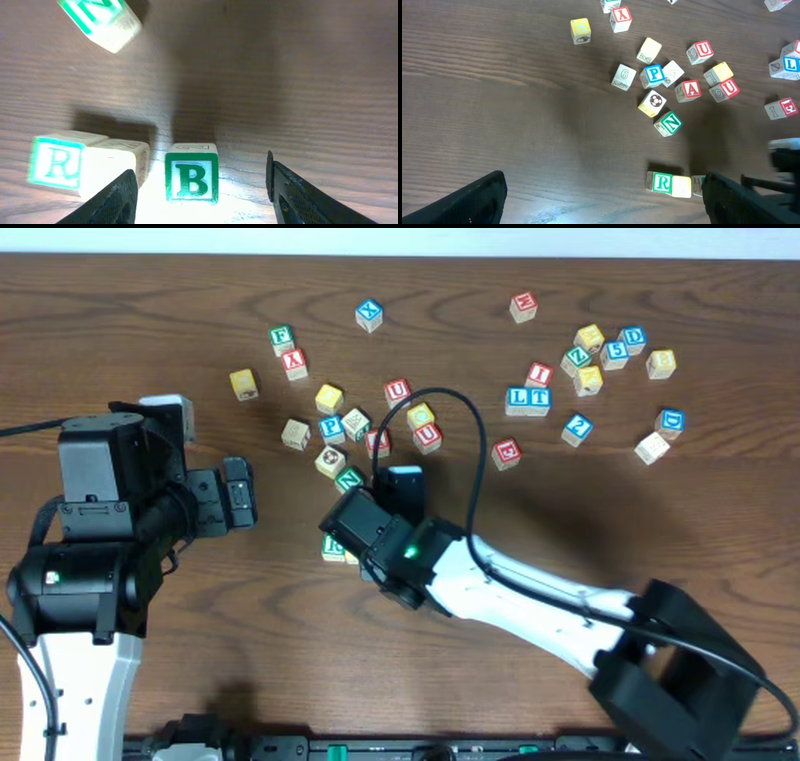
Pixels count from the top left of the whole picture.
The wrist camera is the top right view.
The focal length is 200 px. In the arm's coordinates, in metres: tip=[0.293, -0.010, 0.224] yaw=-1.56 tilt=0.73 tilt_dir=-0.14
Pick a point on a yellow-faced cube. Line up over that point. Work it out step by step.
Yellow-faced cube: at (681, 186)
Where the gripper would land: (581, 171)
Offset right in the picture ~ 0.149 m
Offset up in the picture ~ -0.021 m
Picture right, in the arm's axes = (cos(yaw), sin(yaw)) = (cos(-1.56), sin(-1.56)) = (0.011, -1.000)
Picture up, in the arm's axes = (-sin(yaw), cos(yaw)) = (1.000, 0.011)
Move = offset right * picture right + offset up * picture up = 0.149 * (0.011, -1.000) + (-0.021) * (1.000, 0.011) = (-0.019, -0.149) m
New position = tip + move = (0.293, -0.010) + (-0.019, -0.149) = (0.274, -0.159) m
Distance to move = sqrt((-0.019)**2 + (-0.149)**2) = 0.150 m
Lined up to begin with (within 0.02 m)? 0.150 >= 0.02, so no
